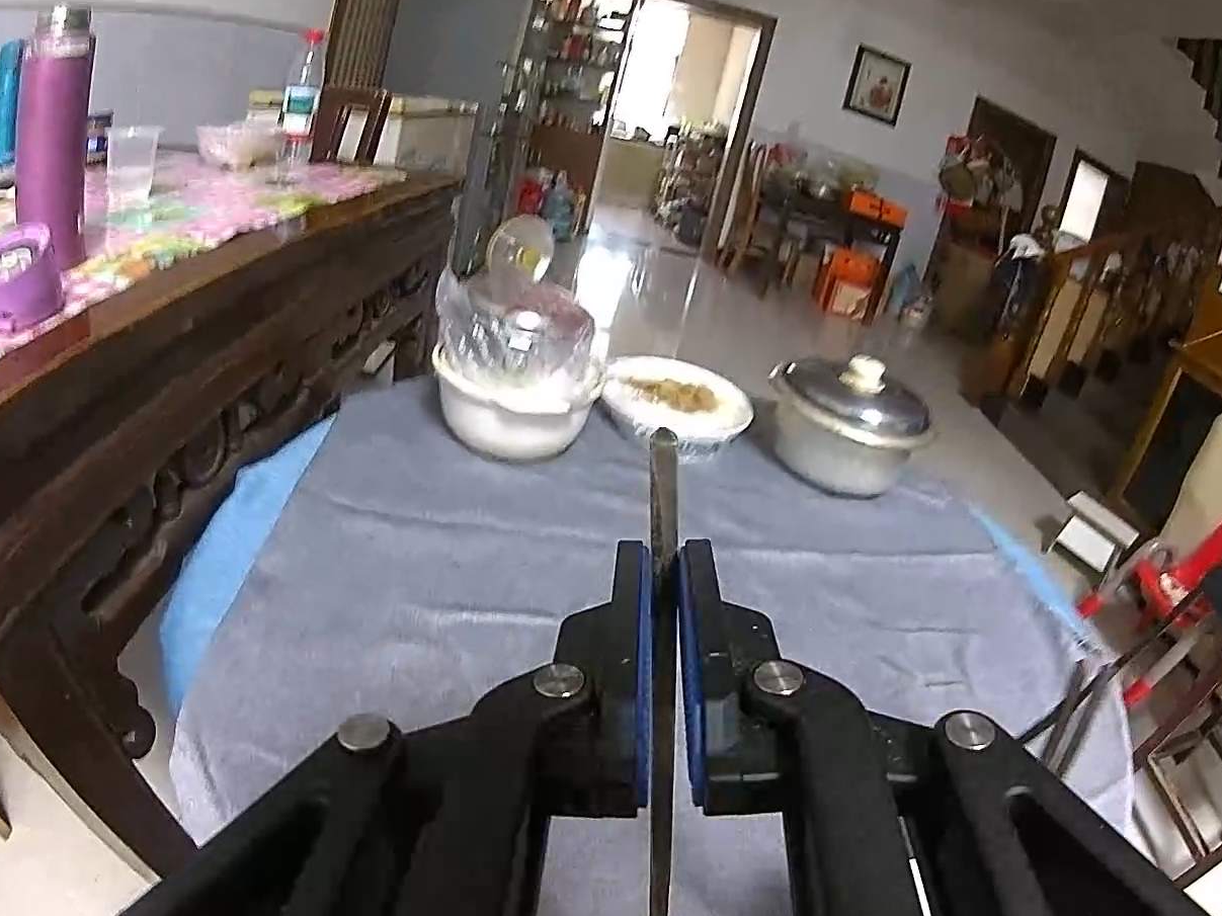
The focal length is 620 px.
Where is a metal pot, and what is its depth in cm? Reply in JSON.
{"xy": [845, 427], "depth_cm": 66.5}
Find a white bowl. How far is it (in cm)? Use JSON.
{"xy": [513, 412], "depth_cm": 57.8}
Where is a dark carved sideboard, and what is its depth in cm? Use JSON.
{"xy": [179, 352], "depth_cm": 34.0}
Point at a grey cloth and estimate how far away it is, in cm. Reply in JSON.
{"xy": [472, 575], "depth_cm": 46.1}
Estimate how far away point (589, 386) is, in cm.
61.7
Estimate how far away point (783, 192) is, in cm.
416.8
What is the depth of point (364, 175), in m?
0.81
